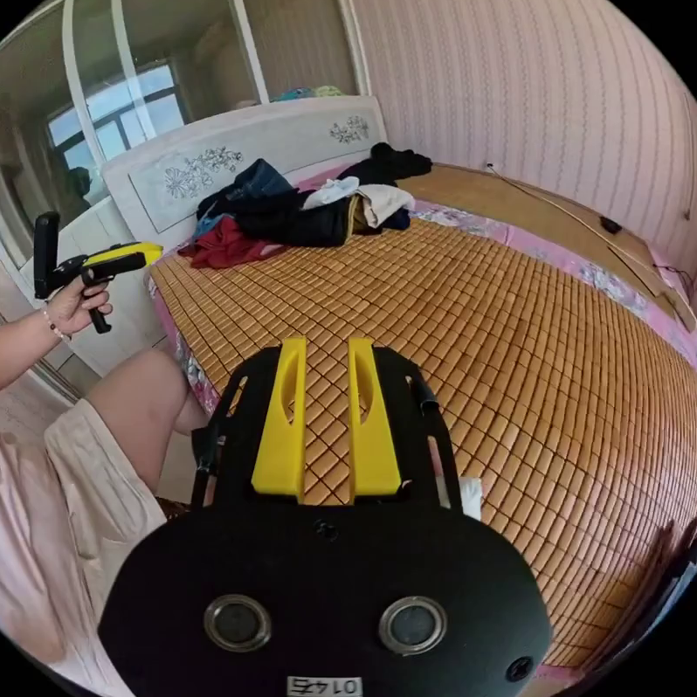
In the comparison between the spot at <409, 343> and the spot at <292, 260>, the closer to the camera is the spot at <409, 343>.
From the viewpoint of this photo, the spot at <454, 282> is 48.9 centimeters away.
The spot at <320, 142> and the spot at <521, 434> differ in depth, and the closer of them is the spot at <521, 434>.
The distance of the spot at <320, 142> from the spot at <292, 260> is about 92.2 centimeters.
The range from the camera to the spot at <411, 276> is 51.3 centimeters.
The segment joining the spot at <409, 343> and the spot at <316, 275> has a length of 27.2 centimeters.
